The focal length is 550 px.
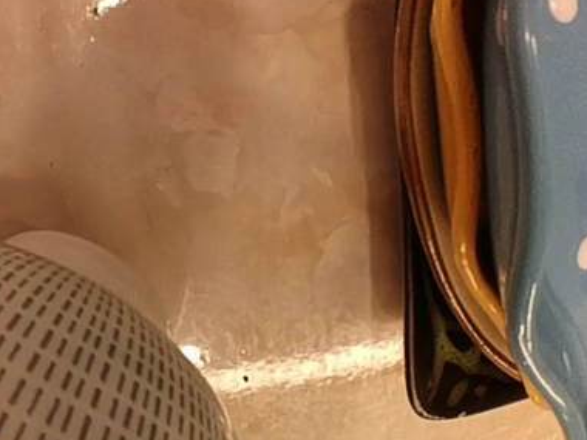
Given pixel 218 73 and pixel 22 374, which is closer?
pixel 22 374

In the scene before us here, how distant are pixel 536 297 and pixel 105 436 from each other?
65 millimetres

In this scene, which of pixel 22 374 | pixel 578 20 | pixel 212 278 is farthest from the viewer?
pixel 212 278

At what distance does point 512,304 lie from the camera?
0.080 metres

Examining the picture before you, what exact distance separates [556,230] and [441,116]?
0.030 metres

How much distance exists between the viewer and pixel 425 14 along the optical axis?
0.096 m

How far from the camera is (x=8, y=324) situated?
0.064 meters

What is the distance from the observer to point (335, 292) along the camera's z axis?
0.154m

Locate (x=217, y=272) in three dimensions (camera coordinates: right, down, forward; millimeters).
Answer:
(-20, 14, 143)

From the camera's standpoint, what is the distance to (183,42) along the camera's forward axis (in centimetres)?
12.2

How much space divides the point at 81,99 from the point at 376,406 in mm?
131

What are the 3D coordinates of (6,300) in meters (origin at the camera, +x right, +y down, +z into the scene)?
(-0.039, 0.011, 0.068)

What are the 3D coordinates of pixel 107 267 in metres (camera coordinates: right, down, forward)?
(-0.046, 0.012, 0.129)

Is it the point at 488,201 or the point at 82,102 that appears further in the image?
the point at 82,102

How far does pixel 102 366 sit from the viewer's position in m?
0.070

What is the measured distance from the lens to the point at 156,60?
12.1cm

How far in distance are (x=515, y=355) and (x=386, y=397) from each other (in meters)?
0.097

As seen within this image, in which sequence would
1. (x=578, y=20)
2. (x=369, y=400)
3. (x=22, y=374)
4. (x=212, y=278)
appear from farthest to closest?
(x=369, y=400) > (x=212, y=278) > (x=578, y=20) > (x=22, y=374)

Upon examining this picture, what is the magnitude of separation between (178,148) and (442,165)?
2.47 inches

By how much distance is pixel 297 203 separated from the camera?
5.62 inches

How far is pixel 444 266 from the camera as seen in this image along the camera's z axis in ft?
0.388

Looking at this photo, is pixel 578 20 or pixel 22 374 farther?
pixel 578 20
